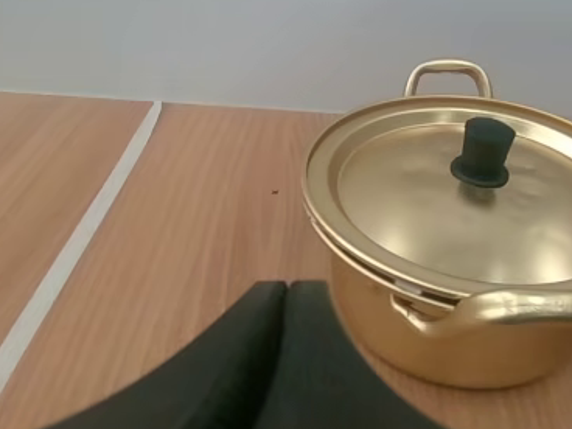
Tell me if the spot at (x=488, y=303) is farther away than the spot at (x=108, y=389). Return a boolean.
false

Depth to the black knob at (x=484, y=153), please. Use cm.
26.8 centimeters

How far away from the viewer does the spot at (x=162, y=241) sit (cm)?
37.0 centimeters

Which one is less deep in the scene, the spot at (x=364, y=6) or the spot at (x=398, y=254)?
the spot at (x=398, y=254)

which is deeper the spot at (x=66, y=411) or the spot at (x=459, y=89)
the spot at (x=459, y=89)

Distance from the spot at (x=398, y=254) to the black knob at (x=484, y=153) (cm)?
6.5 centimeters

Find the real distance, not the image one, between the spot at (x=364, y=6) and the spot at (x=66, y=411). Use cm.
33.2 centimeters

